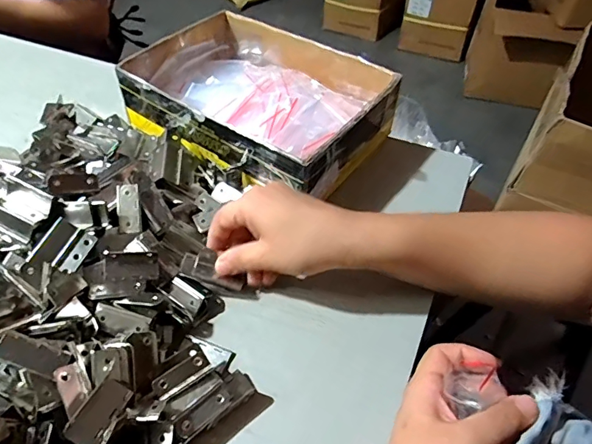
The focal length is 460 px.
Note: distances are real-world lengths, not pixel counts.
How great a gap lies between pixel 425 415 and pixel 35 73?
0.62 m

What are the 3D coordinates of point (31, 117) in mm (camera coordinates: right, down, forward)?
(-316, -125, 550)

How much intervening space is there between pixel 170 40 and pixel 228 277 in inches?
11.75

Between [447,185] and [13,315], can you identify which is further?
[447,185]

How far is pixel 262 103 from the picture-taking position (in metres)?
0.49

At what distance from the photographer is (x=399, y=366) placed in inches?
14.03

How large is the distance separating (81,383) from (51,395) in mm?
17

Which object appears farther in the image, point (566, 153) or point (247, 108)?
point (566, 153)

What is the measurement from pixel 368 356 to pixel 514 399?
111 millimetres

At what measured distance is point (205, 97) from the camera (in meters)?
0.51

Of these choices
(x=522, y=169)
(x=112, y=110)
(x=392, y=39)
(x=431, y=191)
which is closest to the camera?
(x=431, y=191)

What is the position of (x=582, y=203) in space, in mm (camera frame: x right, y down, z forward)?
(373, -24, 608)

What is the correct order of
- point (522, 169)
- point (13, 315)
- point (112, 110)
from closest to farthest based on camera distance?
point (13, 315)
point (112, 110)
point (522, 169)

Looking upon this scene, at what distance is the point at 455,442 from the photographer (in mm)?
249

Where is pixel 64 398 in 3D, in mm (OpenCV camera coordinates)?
(-141, 108, 275)

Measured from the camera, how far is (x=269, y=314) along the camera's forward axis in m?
0.38

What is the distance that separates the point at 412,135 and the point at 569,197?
351 mm

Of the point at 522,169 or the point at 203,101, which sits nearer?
the point at 203,101

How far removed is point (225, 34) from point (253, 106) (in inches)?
5.58

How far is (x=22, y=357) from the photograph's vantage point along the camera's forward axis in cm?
27.4

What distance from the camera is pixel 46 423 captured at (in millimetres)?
268

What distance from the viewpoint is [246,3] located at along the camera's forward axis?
101.16 inches

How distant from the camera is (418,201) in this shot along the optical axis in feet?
1.60
